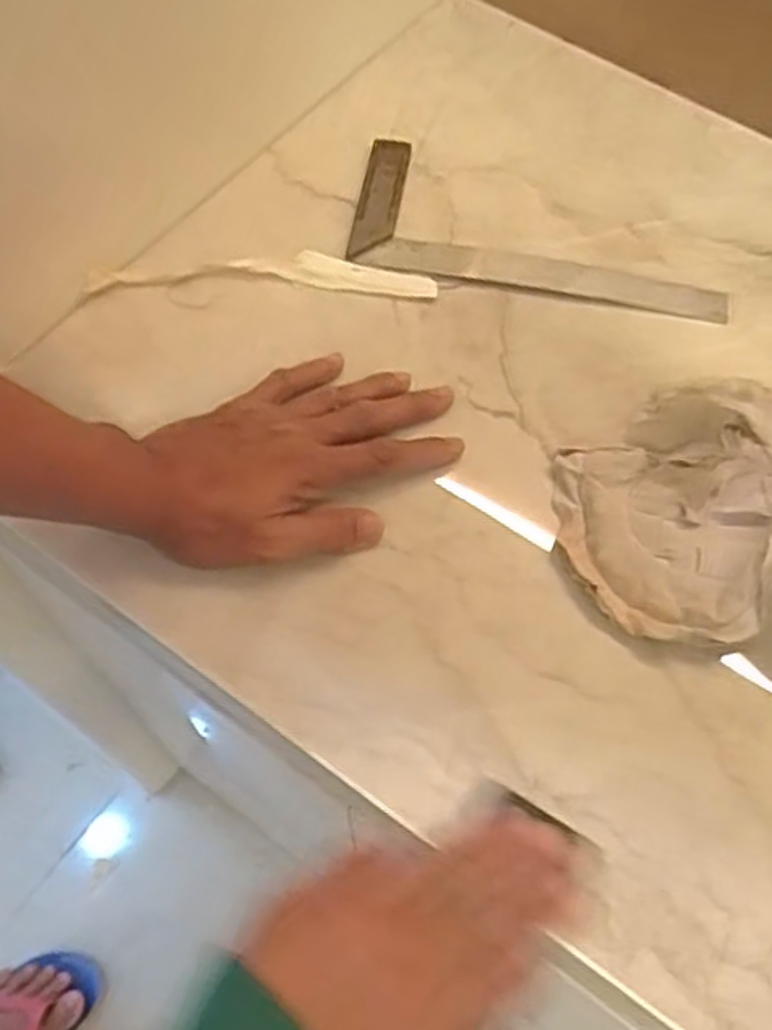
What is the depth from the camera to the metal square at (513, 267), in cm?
61.3
